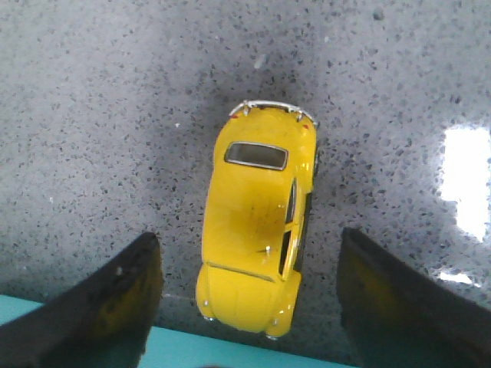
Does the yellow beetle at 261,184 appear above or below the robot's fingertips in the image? above
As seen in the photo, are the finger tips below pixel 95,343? no
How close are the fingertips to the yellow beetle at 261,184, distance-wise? 3.7 cm
